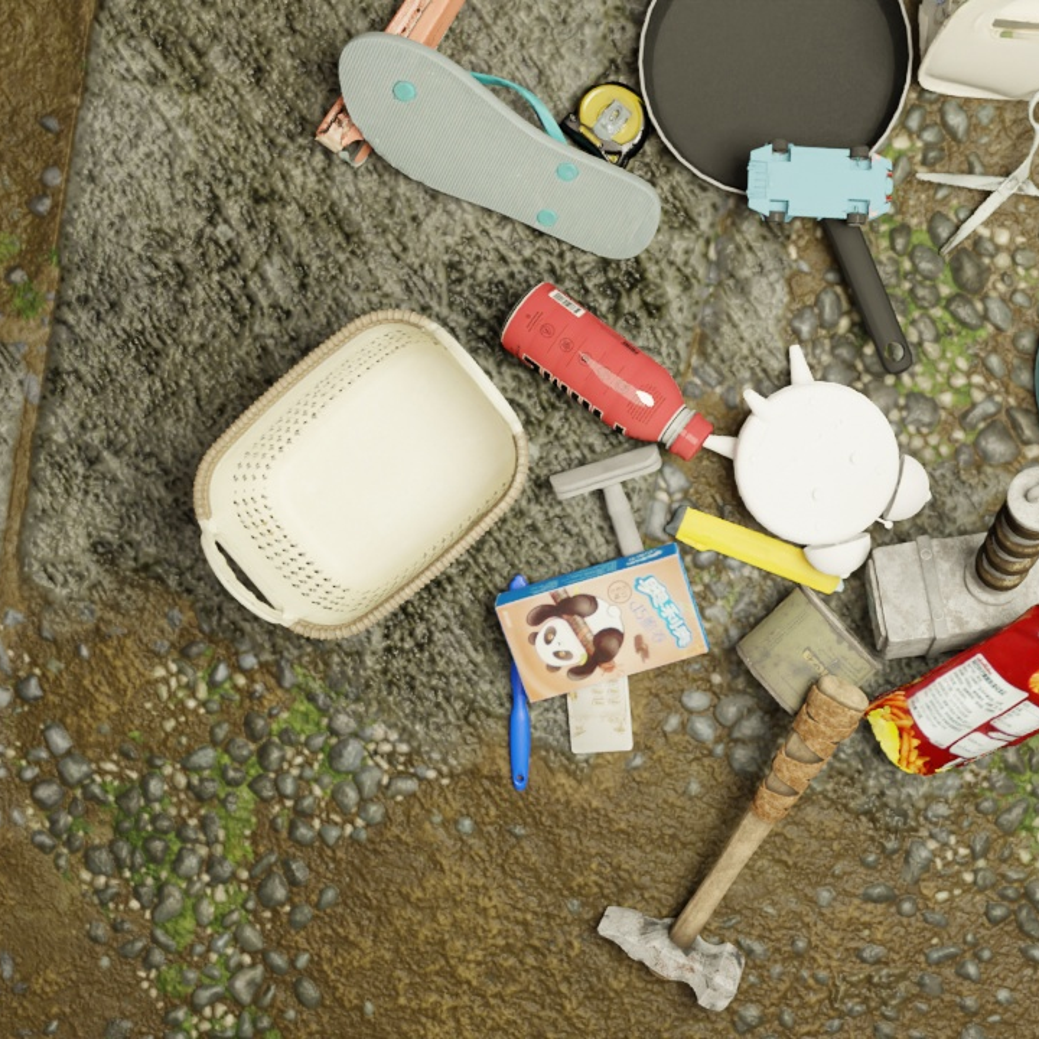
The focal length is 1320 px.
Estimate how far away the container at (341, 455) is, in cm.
101.6
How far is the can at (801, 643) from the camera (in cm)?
103.6
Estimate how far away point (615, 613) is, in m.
1.03
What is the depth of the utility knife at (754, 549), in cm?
106.7
